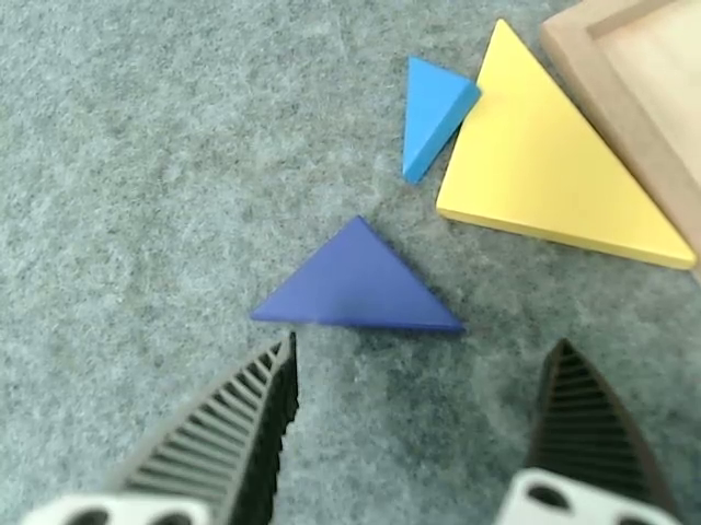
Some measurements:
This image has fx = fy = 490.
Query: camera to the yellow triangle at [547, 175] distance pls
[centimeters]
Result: 14.4 centimeters.
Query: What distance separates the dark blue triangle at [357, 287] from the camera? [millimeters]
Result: 148 millimeters.
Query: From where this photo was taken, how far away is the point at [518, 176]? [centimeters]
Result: 14.6 centimeters.
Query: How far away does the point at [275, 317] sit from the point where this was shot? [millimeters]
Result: 156 millimeters.
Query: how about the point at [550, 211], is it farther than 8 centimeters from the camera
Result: Yes.
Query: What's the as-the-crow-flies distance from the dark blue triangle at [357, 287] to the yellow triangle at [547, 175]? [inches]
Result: 2.5 inches.
